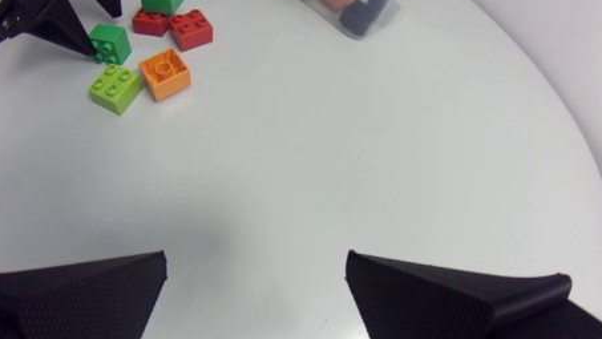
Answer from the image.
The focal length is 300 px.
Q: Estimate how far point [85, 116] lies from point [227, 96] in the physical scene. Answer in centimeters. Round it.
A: roughly 12 centimeters
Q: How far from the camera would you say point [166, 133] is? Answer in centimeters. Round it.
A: roughly 21 centimeters
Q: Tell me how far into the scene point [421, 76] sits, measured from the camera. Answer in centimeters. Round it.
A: roughly 31 centimeters
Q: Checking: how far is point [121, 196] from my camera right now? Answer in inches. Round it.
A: roughly 7 inches
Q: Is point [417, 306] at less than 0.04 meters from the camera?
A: no
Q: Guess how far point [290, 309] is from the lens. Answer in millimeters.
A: roughly 183 millimeters
